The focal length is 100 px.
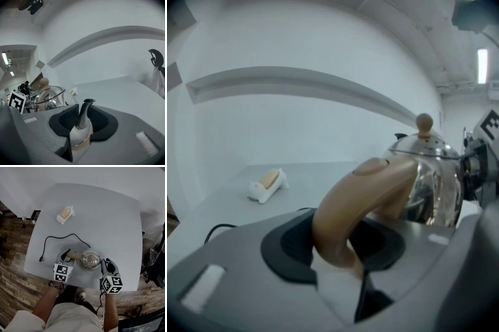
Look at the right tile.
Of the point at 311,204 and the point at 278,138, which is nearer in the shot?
the point at 311,204

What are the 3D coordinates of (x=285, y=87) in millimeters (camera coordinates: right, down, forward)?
(-359, -610, 580)

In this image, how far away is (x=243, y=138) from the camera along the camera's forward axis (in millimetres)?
561

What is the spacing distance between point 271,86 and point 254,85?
0.453 ft

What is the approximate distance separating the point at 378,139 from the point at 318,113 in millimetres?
738

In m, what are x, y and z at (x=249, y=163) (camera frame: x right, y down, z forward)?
(-0.657, -0.020, 0.626)

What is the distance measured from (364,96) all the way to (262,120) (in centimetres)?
97.8

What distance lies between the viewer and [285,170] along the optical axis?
589mm

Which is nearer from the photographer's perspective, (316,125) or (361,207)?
(361,207)

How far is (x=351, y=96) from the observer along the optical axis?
0.809 meters

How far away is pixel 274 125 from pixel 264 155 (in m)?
0.246

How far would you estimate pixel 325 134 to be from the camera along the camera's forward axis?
0.813 meters

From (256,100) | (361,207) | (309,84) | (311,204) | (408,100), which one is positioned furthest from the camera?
(408,100)

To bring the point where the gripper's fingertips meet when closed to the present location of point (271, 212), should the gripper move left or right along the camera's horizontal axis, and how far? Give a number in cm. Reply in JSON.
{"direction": "left", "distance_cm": 18.6}

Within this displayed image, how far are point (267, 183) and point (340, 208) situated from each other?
0.344 meters

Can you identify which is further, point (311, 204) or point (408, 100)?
point (408, 100)

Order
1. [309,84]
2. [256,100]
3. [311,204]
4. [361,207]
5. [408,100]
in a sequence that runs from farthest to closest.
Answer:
[408,100] → [309,84] → [256,100] → [311,204] → [361,207]

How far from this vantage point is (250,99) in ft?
1.648

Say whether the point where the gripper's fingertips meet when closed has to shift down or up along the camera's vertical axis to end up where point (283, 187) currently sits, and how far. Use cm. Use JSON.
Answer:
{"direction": "down", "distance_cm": 3.9}

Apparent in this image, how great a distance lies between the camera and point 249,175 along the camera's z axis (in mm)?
463

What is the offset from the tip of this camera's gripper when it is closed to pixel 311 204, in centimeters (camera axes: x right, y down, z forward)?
(-7.5, 7.6, 19.2)

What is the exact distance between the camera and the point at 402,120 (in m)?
1.178

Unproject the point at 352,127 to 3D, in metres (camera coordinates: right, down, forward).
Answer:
(0.193, -0.374, 0.898)

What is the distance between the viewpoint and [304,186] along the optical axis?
0.414 metres

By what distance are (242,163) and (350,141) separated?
975 mm

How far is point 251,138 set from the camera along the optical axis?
1.929 ft

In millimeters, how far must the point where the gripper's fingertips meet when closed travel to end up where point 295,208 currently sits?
218
